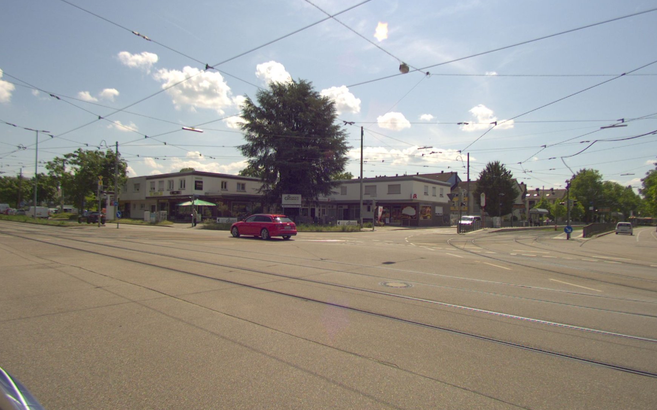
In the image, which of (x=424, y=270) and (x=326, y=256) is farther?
(x=326, y=256)

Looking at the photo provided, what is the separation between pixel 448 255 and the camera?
15044 mm

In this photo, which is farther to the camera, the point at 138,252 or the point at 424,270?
the point at 138,252

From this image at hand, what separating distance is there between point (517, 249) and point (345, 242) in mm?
8811

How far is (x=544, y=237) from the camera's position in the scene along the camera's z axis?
1229 inches

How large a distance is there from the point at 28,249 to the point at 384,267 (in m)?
13.6

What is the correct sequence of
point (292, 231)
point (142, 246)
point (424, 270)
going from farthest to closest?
point (292, 231) > point (142, 246) > point (424, 270)

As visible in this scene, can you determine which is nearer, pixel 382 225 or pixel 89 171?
pixel 382 225

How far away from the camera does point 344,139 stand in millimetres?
46070

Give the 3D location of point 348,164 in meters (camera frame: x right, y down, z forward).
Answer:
(2.39, -4.70, 45.38)

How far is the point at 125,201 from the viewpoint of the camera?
63969 millimetres

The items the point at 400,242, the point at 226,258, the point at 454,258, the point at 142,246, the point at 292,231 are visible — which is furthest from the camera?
the point at 400,242

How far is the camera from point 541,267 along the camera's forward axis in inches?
476

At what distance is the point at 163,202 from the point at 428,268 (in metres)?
56.6

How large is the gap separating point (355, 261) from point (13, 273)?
9070 mm

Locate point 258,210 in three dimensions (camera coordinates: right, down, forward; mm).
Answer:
(-9329, 767, 50092)

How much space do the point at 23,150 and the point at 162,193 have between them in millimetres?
32624

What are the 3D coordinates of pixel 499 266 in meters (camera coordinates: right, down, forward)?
(5.33, 1.86, 11.97)

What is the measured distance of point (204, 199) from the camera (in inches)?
2069

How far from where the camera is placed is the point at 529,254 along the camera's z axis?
16169 millimetres

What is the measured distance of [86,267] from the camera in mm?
10003

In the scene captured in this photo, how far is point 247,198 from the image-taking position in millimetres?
52449

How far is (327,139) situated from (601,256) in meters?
31.5
